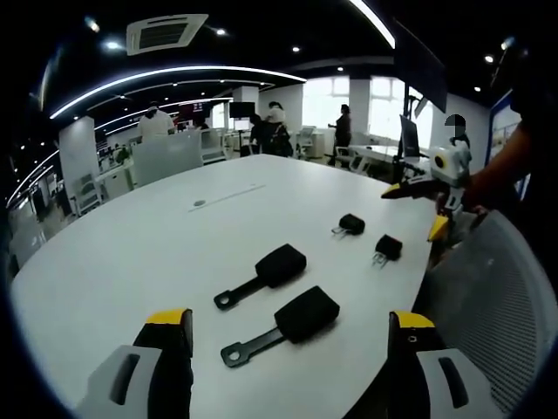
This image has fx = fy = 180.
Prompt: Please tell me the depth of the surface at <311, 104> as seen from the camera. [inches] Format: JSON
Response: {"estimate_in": 186.7}

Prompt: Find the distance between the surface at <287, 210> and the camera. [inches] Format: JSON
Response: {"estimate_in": 19.4}

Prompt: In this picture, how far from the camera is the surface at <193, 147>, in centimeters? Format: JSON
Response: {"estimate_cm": 101.2}

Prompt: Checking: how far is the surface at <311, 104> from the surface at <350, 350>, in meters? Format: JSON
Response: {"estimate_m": 5.922}

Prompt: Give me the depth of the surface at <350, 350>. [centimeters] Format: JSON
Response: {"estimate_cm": 18.2}

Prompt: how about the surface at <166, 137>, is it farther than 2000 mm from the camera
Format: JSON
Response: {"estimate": false}

